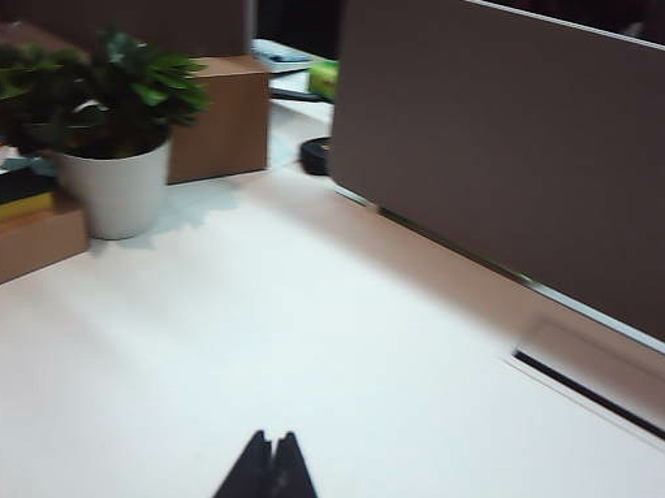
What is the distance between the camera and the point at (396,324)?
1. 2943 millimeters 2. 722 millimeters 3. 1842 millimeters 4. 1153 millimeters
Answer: 2. 722 millimeters
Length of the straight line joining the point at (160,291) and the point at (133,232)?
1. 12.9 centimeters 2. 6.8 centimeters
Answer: 1. 12.9 centimeters
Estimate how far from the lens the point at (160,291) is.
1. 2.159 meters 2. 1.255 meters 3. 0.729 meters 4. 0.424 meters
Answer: 3. 0.729 meters
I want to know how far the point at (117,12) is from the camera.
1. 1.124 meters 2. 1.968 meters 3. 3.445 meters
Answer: 1. 1.124 meters
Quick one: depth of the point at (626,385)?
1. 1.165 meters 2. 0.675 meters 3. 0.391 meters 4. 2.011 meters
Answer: 2. 0.675 meters
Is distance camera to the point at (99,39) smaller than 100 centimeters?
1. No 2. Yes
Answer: 2. Yes
